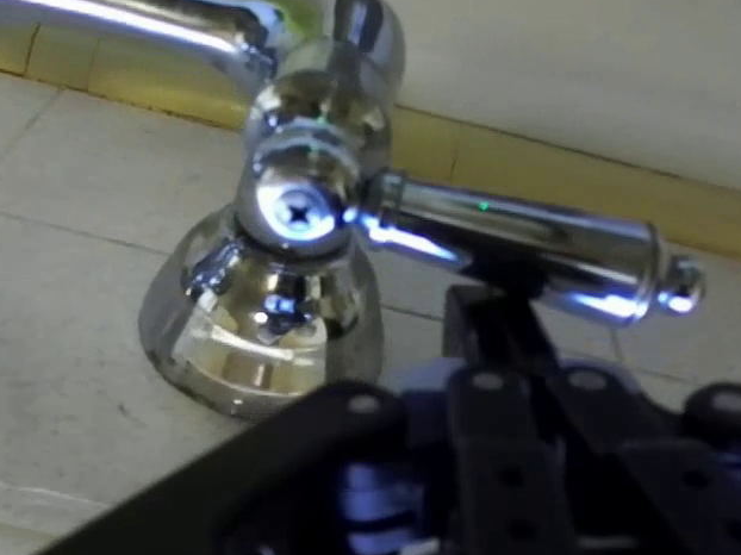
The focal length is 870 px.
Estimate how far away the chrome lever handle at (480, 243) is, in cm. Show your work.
Physical span ≈ 6.0 cm
Edges: (360, 218), (703, 290)
Apparent span = √((703 - 360)² + (290 - 218)²) = 350 px
Depth = focal length · physical span / apparent span = 870 · 6.0 / 350 = 14.9 cm
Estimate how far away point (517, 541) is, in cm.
8.6
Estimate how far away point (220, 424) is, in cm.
22.7
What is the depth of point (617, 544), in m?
0.098
